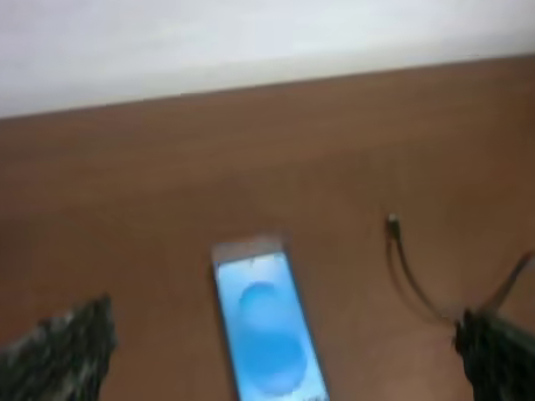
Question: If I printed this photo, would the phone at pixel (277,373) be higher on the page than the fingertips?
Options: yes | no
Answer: no

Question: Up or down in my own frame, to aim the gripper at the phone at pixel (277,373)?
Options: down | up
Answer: down

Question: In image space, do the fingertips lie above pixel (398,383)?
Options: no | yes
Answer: yes

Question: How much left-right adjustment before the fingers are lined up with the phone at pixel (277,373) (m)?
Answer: Left 0.013 metres

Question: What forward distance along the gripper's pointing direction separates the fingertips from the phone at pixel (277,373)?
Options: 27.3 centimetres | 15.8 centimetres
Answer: 15.8 centimetres

